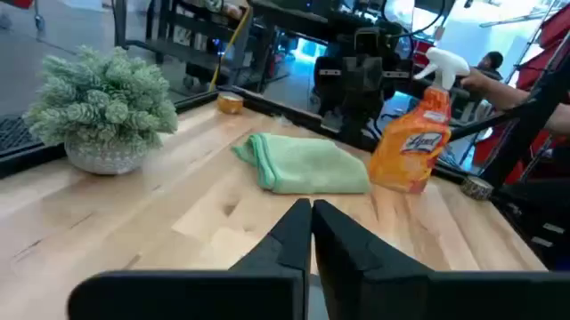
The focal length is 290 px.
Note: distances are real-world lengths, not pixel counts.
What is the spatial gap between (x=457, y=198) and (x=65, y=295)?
695 millimetres

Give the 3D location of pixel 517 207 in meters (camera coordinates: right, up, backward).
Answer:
(0.577, -0.111, -0.714)

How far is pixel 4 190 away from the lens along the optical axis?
30.0 centimetres

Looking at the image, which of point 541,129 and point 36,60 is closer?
point 541,129

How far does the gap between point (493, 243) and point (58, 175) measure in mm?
670

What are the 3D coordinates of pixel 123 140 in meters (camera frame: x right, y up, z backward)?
(-0.184, 0.026, -0.321)

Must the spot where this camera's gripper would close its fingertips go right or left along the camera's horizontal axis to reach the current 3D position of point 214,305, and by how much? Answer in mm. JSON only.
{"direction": "left", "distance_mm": 19}

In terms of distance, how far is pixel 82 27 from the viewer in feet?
11.927

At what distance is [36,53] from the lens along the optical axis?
2.936 metres

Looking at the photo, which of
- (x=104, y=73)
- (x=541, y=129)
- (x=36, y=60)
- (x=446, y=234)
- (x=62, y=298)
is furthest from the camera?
(x=36, y=60)

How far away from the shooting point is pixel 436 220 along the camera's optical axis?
518mm

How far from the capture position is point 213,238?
1.067 feet

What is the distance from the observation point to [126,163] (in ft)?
1.141

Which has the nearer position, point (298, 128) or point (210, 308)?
point (210, 308)

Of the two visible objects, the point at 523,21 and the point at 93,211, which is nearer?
the point at 93,211

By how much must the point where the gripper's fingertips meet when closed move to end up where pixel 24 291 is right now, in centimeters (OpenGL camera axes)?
(-21.2, -7.9, -11.0)

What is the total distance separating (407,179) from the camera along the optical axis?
0.569 metres

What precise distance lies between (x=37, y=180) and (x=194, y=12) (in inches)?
112.86

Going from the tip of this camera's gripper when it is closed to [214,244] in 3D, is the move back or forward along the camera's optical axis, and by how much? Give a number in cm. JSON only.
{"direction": "forward", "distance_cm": 20.9}

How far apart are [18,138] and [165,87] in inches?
7.35

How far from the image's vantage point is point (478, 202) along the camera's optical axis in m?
0.657

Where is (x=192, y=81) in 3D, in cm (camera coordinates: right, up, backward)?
(-111.7, 97.0, -340.0)

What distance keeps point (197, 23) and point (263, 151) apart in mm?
2753

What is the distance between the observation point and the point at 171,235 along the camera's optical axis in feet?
1.026

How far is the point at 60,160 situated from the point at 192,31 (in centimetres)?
281.5

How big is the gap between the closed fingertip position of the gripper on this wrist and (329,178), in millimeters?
380

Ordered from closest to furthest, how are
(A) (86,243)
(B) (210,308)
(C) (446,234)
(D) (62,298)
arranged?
1. (B) (210,308)
2. (D) (62,298)
3. (A) (86,243)
4. (C) (446,234)
